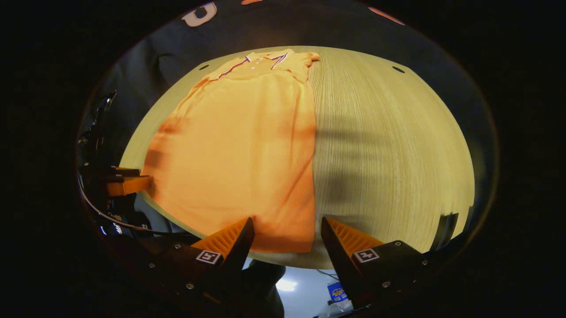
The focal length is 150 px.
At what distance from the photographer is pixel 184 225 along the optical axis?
15.2 cm

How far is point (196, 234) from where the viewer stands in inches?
5.72

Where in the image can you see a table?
[389,145]

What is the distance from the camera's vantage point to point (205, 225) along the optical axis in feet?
0.486

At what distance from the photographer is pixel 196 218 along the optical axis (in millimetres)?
153
